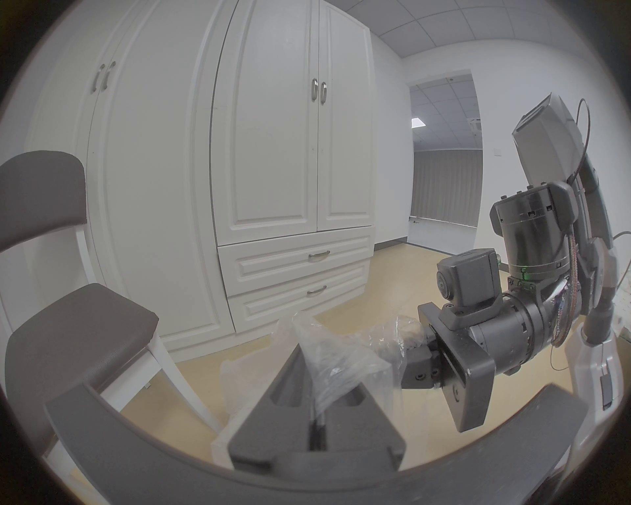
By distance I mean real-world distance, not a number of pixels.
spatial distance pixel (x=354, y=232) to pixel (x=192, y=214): 69.4 cm.
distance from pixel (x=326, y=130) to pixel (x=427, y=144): 670.4 cm.
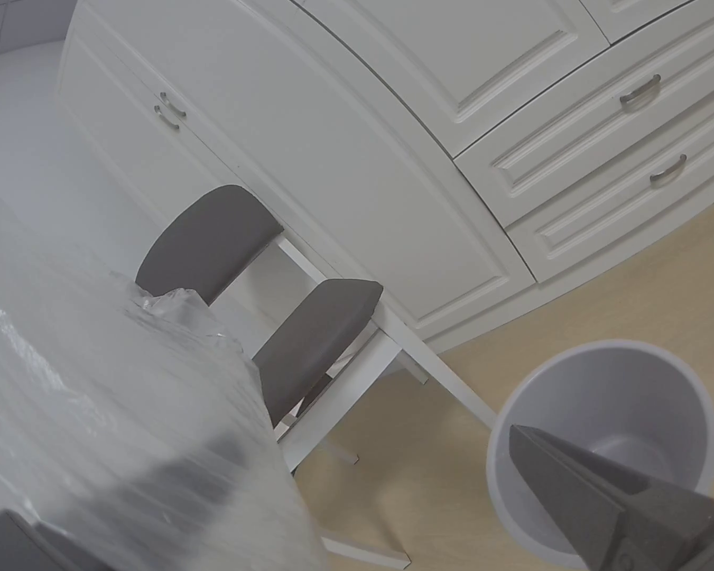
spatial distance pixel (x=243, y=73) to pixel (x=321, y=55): 18.7 cm.
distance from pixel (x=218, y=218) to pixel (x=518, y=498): 74.2 cm.
